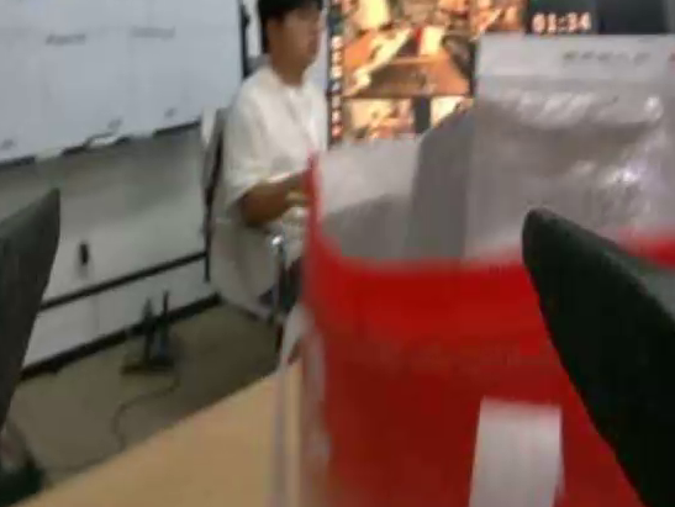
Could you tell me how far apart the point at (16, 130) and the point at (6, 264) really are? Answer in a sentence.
The distance from the point at (16, 130) to the point at (6, 264) is 256.6 centimeters.
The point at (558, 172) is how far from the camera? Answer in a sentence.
The range from the camera to the point at (558, 172) is 47.3 centimeters.
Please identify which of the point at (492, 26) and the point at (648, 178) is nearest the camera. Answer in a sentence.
In this photo, of the point at (492, 26) and the point at (648, 178), the one closer to the camera is the point at (648, 178).
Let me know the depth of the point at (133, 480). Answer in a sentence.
In camera coordinates, the point at (133, 480) has a depth of 61.2 centimeters.
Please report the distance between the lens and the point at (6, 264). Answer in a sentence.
From the viewpoint of this photo, the point at (6, 264) is 9.8 centimeters away.
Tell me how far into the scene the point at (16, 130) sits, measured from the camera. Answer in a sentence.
The camera is separated from the point at (16, 130) by 229.3 centimeters.
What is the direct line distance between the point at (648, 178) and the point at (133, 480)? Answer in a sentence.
Measured point to point, the point at (648, 178) and the point at (133, 480) are 50.8 centimeters apart.
